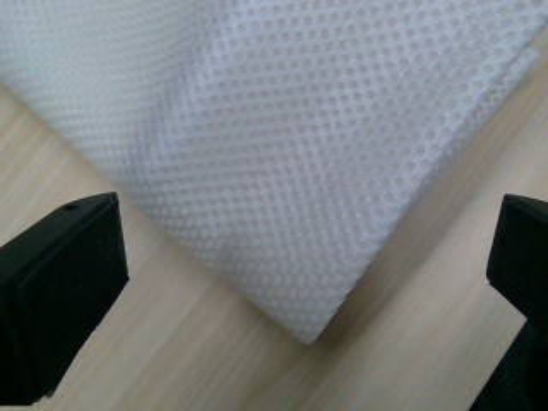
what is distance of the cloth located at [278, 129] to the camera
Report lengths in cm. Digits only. 13.6
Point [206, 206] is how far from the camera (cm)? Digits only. 14.1
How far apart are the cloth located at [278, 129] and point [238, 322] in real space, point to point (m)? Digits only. 0.078
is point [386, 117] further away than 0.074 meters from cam Yep
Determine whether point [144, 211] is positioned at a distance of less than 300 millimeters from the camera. Yep
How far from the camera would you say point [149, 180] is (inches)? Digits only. 5.8
